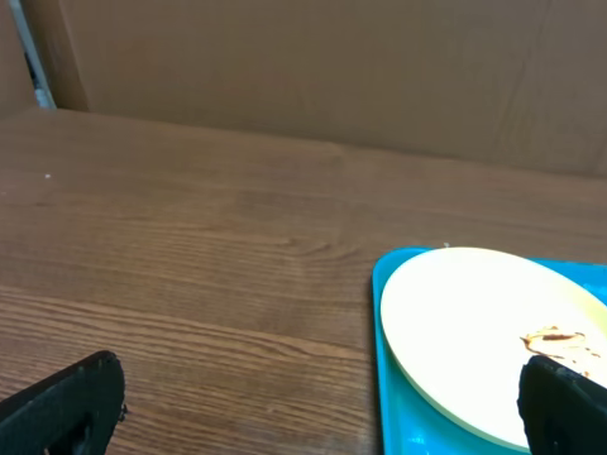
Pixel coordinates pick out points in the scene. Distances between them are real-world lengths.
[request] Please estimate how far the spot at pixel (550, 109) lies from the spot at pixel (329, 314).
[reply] 43.2 cm
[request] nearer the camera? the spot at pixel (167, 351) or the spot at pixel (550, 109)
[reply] the spot at pixel (167, 351)
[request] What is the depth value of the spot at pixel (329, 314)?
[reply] 32.8 cm
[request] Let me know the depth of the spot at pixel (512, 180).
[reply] 54.4 cm
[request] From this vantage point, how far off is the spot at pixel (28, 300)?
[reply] 32.5 cm
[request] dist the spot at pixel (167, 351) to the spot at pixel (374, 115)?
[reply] 43.1 cm
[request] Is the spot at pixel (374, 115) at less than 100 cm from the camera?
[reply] yes
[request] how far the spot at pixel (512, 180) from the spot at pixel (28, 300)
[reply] 55.7 cm
